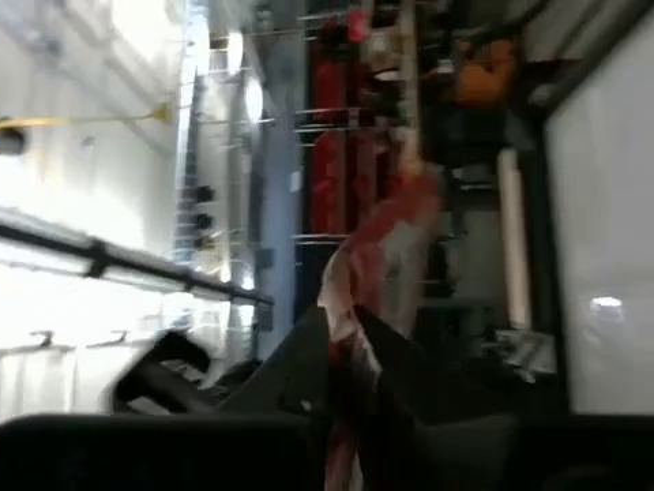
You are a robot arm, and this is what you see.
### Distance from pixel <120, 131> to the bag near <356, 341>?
About 4.00 m, straight-line.

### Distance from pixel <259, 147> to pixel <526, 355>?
About 5.00 m, straight-line.

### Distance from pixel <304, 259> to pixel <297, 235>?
About 0.29 m, straight-line.

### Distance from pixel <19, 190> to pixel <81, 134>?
About 0.75 m, straight-line.

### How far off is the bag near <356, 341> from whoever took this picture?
Maybe 0.09 m.

